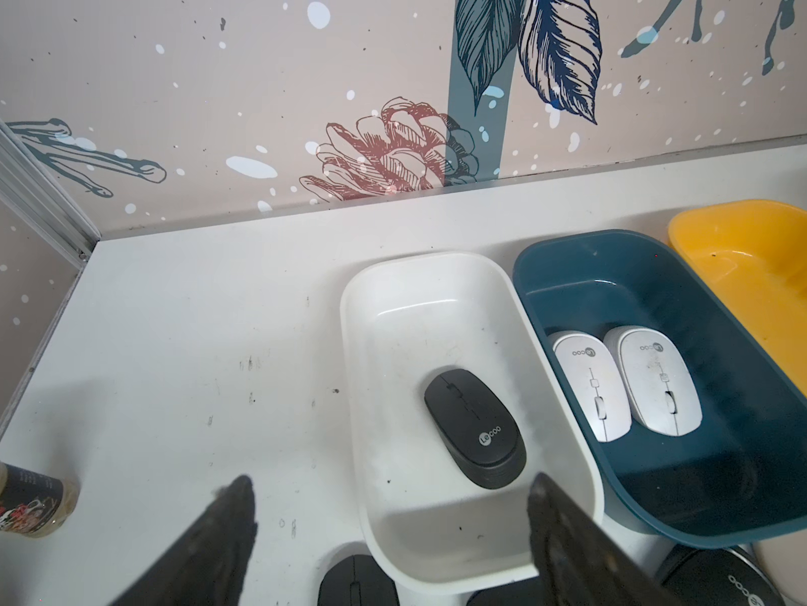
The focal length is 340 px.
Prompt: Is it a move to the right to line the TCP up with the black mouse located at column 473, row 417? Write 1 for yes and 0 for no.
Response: 1

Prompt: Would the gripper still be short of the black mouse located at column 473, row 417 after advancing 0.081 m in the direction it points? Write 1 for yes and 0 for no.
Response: 1

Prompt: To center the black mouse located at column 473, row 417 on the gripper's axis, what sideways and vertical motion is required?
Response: right 0.071 m; down 0.126 m

